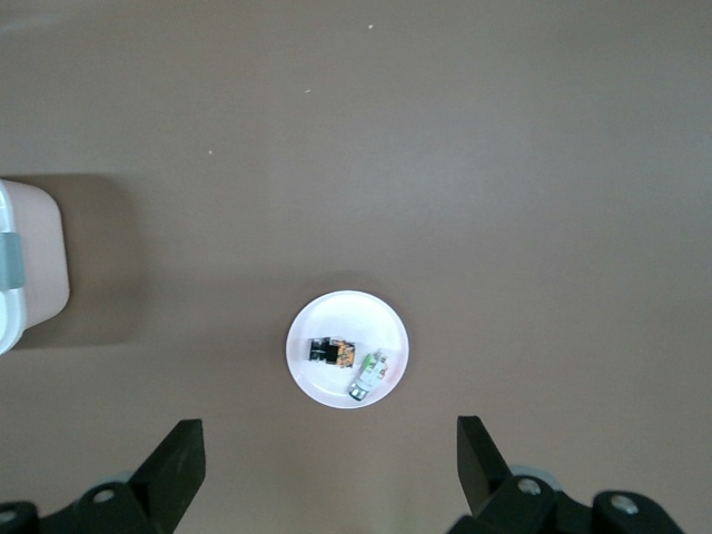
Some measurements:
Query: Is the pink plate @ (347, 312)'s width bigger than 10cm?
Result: yes
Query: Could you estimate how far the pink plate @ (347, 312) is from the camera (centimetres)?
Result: 65.7
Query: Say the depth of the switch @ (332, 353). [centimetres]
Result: 64.0
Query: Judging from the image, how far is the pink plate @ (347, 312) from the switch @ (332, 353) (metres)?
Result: 0.066
